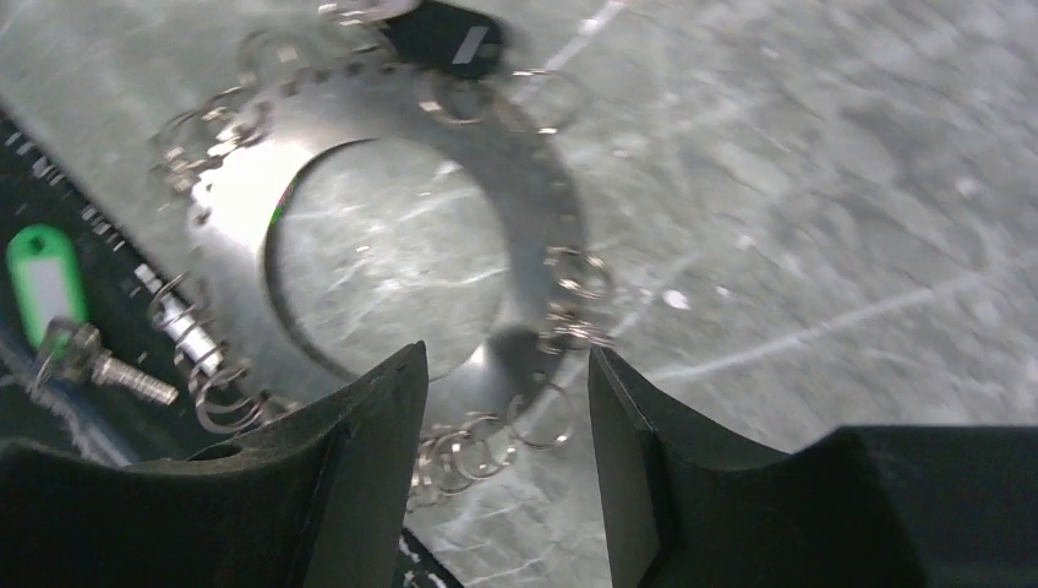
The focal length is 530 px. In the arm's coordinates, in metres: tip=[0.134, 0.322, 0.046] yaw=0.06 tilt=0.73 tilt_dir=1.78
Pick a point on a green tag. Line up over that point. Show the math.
Green tag: pixel (41, 254)
Going straight down, the gripper lands at: (526, 329)
Gap right in the picture ~ -0.180 m
Gap up in the picture ~ 0.025 m
Picture right, in the arm's axes = (cos(yaw), sin(yaw)) = (cos(0.06), sin(0.06)) = (0.998, 0.060)
Picture up, in the arm's axes = (-sin(yaw), cos(yaw)) = (-0.060, 0.998)
Move = gap right * picture right + gap up * picture up = -0.180 * (0.998, 0.060) + 0.025 * (-0.060, 0.998) = (-0.181, 0.014) m
Target = tip + move = (0.134, 0.322) + (-0.181, 0.014) = (-0.047, 0.336) m
Distance to move = sqrt((-0.181)**2 + 0.014**2) = 0.182 m
Lined up already (within 0.02 m)? 0.182 >= 0.02, so no
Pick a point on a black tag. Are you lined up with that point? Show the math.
Black tag: pixel (444, 37)
Going straight down, the gripper lands at: (526, 329)
Gap right in the picture ~ -0.025 m
Gap up in the picture ~ 0.096 m
Picture right, in the arm's axes = (cos(yaw), sin(yaw)) = (cos(0.06), sin(0.06)) = (0.998, 0.060)
Picture up, in the arm's axes = (-sin(yaw), cos(yaw)) = (-0.060, 0.998)
Move = gap right * picture right + gap up * picture up = -0.025 * (0.998, 0.060) + 0.096 * (-0.060, 0.998) = (-0.031, 0.094) m
Target = tip + move = (0.134, 0.322) + (-0.031, 0.094) = (0.103, 0.416) m
Distance to move = sqrt((-0.031)**2 + 0.094**2) = 0.099 m
Lined up (within 0.02 m)? 0.099 >= 0.02, so no
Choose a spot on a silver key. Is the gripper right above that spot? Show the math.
Silver key: pixel (77, 360)
Going straight down, the gripper lands at: (526, 329)
Gap right in the picture ~ -0.170 m
Gap up in the picture ~ -0.016 m
Picture right, in the arm's axes = (cos(yaw), sin(yaw)) = (cos(0.06), sin(0.06)) = (0.998, 0.060)
Picture up, in the arm's axes = (-sin(yaw), cos(yaw)) = (-0.060, 0.998)
Move = gap right * picture right + gap up * picture up = -0.170 * (0.998, 0.060) + (-0.016) * (-0.060, 0.998) = (-0.169, -0.026) m
Target = tip + move = (0.134, 0.322) + (-0.169, -0.026) = (-0.035, 0.296) m
Distance to move = sqrt((-0.169)**2 + (-0.026)**2) = 0.171 m
Lined up (within 0.02 m)? 0.171 >= 0.02, so no
